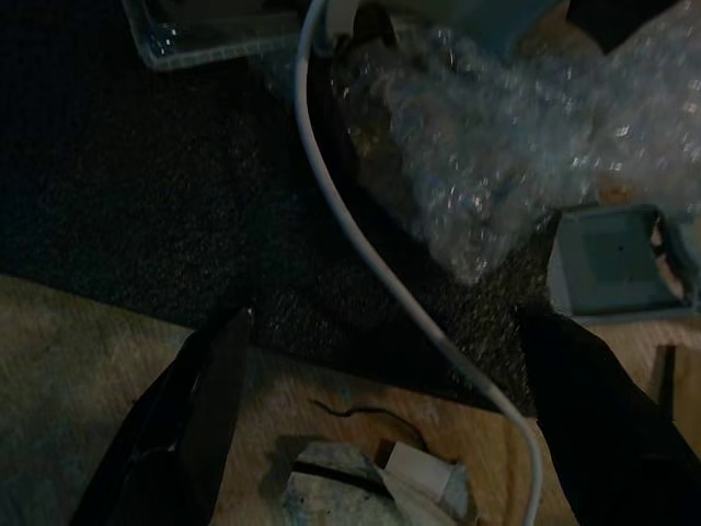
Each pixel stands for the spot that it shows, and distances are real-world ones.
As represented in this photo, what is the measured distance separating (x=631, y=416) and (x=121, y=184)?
0.145m

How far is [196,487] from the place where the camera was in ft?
0.230

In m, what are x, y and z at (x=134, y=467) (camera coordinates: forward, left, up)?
(0.062, 0.030, -0.030)

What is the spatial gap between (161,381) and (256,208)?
0.239 feet

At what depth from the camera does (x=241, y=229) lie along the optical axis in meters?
0.139

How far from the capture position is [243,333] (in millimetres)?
104

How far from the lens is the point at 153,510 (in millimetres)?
66

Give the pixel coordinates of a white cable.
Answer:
(383, 275)

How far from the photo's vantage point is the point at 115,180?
0.141 m

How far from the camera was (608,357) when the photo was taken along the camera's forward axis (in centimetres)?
8.2

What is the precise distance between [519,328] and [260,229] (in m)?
0.081

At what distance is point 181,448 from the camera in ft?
0.215

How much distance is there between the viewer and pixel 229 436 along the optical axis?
90 millimetres

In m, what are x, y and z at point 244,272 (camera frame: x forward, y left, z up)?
(0.136, 0.032, -0.006)
